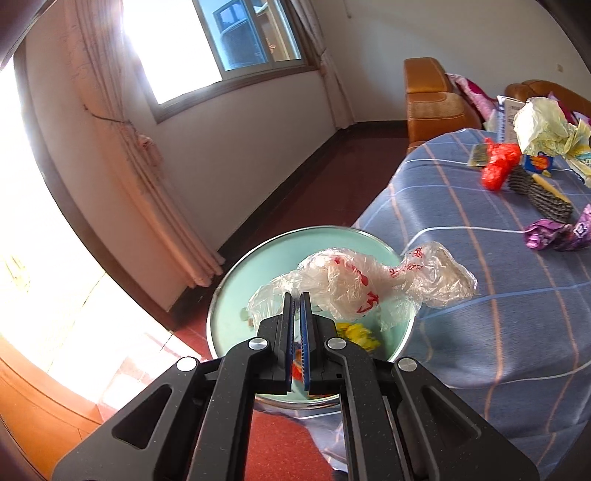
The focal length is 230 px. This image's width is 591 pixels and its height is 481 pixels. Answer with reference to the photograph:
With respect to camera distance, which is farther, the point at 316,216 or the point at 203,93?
the point at 316,216

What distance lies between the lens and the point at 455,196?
23.7 cm

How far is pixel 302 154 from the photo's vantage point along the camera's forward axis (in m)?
1.772

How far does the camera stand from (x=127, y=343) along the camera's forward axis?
0.998 metres

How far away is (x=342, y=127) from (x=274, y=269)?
7.714 ft

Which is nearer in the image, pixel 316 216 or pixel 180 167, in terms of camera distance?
pixel 180 167

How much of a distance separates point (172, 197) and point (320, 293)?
85.6 centimetres

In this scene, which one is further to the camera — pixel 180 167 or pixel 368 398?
pixel 180 167

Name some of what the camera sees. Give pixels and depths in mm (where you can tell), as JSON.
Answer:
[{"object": "bin", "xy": [229, 296], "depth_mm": 260}, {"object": "purple wrapper", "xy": [554, 235]}, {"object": "red bag", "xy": [497, 167]}, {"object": "clear bag", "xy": [369, 285]}]

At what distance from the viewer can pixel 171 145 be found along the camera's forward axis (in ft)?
2.798

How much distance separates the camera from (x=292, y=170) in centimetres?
168.4

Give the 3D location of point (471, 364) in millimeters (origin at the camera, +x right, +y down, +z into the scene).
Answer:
(145, 100, 126)

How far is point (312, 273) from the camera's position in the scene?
0.400 feet

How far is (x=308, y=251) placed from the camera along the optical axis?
30.7 centimetres

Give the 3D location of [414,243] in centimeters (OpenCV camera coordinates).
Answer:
(12.8, 0.0, 22.3)

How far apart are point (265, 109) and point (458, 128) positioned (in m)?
1.179

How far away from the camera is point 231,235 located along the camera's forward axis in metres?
1.252

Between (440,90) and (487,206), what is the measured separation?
113.0cm
